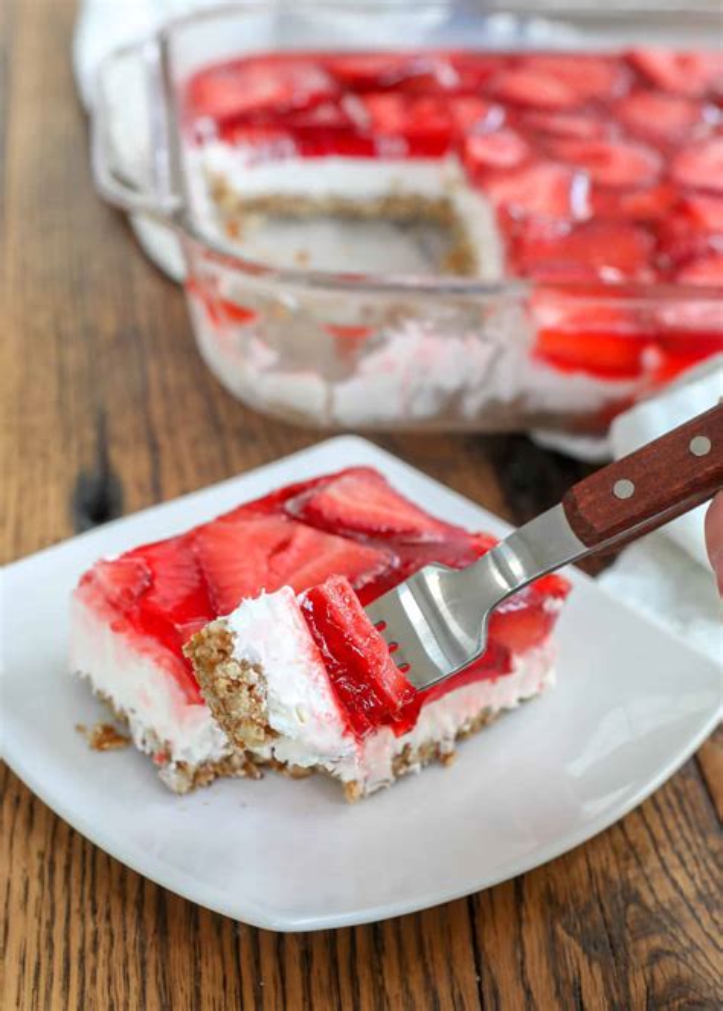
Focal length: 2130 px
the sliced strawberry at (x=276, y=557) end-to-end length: 0.040 metres
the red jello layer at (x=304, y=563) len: 0.099 metres
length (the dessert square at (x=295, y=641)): 0.096 metres
